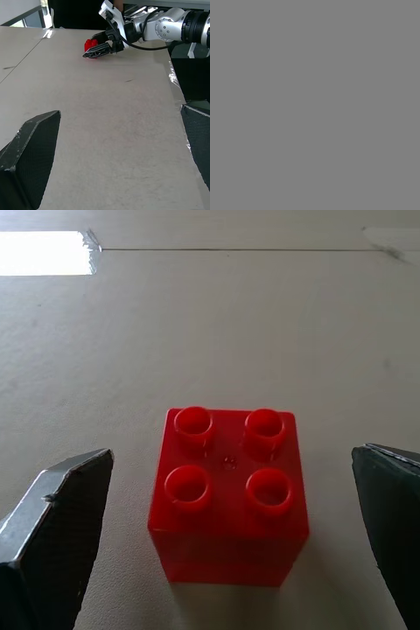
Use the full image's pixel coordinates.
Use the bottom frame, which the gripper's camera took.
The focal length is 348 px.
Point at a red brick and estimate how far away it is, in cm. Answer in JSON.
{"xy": [228, 494], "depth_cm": 8.4}
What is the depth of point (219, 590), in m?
0.099
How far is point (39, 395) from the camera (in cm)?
14.2
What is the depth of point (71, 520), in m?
0.071
